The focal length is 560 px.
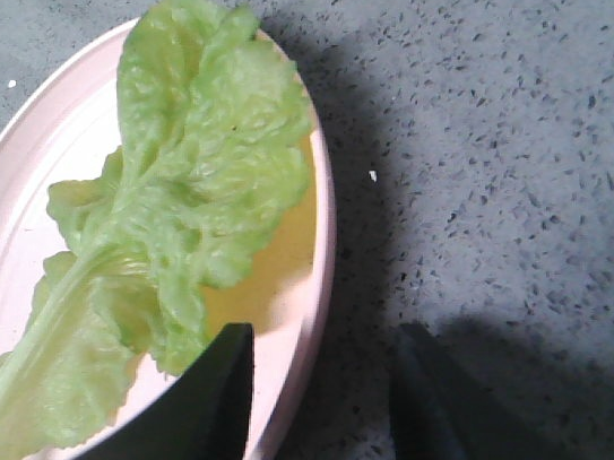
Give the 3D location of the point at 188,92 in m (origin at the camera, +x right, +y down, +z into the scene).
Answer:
(-0.039, -0.045, 0.186)

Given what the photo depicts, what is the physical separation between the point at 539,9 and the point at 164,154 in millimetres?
121

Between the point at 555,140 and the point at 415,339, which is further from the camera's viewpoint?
the point at 555,140

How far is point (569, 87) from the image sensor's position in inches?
5.55

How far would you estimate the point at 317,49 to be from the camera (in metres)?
0.197

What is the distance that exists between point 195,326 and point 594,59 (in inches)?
4.86

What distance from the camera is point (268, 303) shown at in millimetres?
163

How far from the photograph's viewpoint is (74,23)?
0.323 meters

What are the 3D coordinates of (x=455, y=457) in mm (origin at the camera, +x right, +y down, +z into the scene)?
(20, 31, 77)

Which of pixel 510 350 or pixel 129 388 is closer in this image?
pixel 510 350

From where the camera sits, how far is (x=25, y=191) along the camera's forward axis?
0.247m

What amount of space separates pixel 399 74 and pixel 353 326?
0.079 m

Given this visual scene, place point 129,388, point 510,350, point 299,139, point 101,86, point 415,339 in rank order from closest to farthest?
1. point 415,339
2. point 510,350
3. point 299,139
4. point 129,388
5. point 101,86

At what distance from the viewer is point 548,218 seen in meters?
0.132

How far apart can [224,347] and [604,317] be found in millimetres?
80

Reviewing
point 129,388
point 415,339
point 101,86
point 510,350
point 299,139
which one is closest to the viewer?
point 415,339

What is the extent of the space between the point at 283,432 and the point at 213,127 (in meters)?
0.090

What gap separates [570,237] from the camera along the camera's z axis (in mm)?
128

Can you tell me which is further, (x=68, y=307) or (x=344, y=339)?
(x=68, y=307)

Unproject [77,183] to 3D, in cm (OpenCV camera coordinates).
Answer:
(-9.0, -1.8, 22.3)

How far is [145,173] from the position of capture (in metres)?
0.186

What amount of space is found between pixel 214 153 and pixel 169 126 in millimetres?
27

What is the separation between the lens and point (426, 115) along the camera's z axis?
162mm
